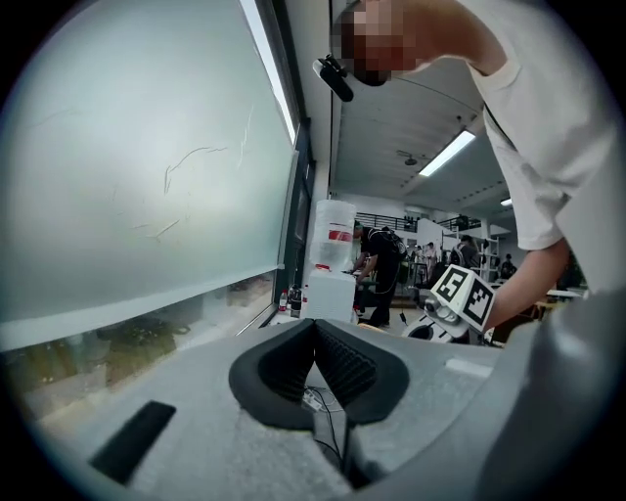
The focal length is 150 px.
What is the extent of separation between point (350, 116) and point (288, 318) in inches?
102.56

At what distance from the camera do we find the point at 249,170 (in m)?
0.720

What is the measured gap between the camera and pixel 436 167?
174.5cm

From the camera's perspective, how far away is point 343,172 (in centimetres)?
323.4

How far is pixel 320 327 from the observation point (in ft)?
0.317

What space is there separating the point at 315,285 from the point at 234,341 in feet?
2.721

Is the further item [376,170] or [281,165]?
[376,170]

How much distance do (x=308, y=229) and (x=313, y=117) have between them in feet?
5.407

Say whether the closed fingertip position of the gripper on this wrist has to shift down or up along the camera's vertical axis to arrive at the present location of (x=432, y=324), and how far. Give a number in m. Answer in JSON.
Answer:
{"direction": "down", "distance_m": 0.070}

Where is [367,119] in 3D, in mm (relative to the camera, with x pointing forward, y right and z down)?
(1619, 779, -1837)

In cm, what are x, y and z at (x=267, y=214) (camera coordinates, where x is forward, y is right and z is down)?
(106.3, -33.4, -26.0)

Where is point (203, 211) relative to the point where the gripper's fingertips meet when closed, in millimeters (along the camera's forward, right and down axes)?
(358, -409, -193)

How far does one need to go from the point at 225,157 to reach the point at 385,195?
4027 millimetres

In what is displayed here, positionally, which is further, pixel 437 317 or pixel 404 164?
pixel 404 164

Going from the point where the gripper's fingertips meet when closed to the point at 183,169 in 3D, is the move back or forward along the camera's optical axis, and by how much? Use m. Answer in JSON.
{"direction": "forward", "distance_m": 0.229}

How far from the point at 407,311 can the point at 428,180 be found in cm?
295.5

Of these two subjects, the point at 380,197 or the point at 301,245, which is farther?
the point at 380,197

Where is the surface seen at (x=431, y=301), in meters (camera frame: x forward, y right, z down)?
(0.201, 0.202, 0.089)

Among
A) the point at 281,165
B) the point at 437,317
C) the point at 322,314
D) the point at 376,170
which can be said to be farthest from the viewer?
the point at 376,170

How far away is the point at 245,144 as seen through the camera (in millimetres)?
615

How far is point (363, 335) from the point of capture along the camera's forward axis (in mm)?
80

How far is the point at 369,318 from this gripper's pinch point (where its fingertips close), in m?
2.208

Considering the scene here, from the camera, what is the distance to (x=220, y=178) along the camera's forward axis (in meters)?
0.519

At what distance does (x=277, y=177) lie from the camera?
1.124 metres

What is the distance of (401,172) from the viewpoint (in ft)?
9.014

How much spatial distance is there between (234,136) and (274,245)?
0.905 metres

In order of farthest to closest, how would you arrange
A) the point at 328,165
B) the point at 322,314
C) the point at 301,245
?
the point at 328,165 > the point at 301,245 > the point at 322,314
